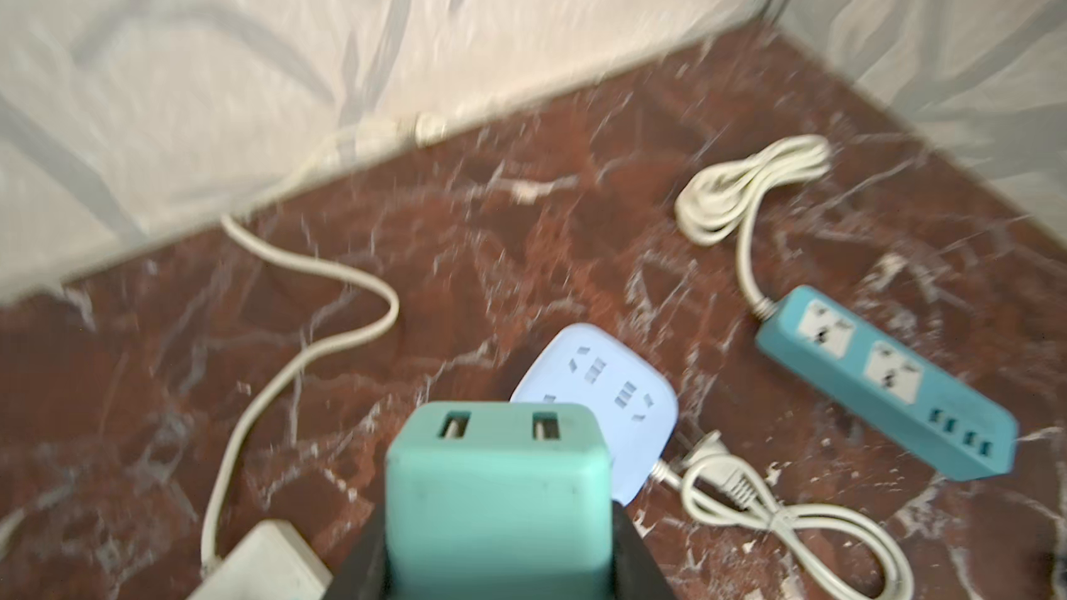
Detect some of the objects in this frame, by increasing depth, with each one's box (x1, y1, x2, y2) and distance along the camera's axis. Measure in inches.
1. white square power strip: [510, 323, 678, 505]; 11.2 in
2. blue power strip: [756, 286, 1018, 481]; 11.3 in

